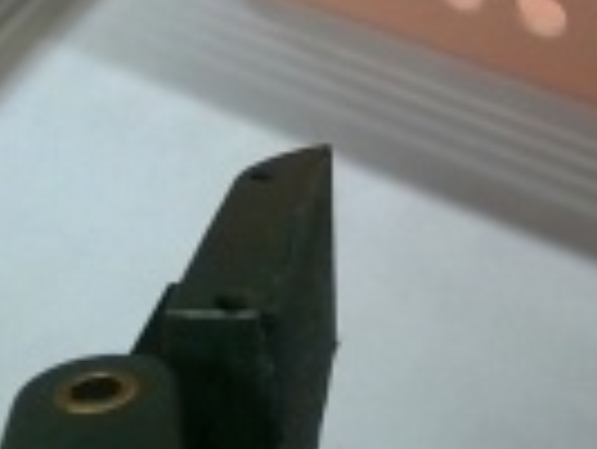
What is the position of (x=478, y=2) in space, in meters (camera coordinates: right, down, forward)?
(0.030, -0.037, 0.159)

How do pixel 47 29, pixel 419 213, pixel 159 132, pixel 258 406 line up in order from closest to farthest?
pixel 258 406 < pixel 419 213 < pixel 159 132 < pixel 47 29

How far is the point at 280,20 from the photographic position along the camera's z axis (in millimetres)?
195

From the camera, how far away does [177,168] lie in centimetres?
18.0

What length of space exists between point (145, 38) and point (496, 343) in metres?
0.097

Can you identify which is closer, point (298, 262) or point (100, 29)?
point (298, 262)

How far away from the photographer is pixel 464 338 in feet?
0.492

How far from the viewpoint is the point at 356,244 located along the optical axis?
16.3 cm

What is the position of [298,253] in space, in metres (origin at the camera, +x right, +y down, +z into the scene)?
(0.000, 0.002, 0.084)

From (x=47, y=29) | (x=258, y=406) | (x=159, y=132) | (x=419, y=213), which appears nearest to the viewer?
(x=258, y=406)

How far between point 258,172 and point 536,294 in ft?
0.227

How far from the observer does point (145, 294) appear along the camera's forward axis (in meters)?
0.167

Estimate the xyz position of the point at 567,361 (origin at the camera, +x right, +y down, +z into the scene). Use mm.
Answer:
(41, 21, 144)

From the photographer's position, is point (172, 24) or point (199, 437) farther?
point (172, 24)

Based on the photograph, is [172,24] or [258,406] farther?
[172,24]

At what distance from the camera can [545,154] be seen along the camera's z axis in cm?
16.5

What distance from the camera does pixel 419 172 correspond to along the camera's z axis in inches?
6.62

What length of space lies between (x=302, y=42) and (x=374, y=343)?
66mm

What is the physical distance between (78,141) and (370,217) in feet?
0.194

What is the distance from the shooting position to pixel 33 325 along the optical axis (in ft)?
0.552

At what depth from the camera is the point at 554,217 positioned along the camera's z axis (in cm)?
15.8
